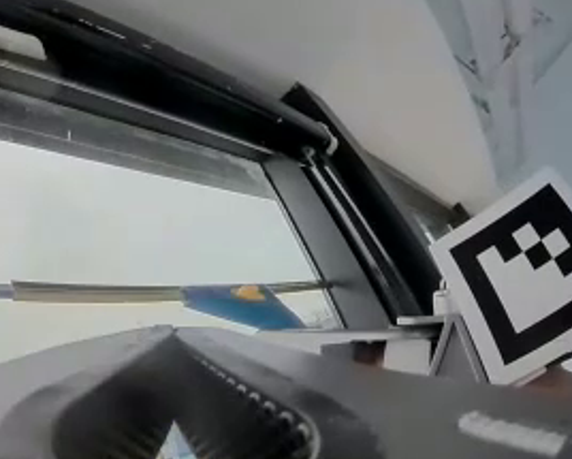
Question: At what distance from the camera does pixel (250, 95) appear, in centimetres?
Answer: Around 31.4 centimetres.

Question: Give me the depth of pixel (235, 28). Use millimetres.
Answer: It's 377 millimetres away.

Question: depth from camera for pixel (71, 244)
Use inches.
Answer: Pixel (71, 244) sits about 7.8 inches away.

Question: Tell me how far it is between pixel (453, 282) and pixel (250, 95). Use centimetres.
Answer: Approximately 25.6 centimetres.

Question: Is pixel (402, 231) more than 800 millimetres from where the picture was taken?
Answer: No.

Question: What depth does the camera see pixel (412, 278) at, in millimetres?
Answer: 402 millimetres from the camera.

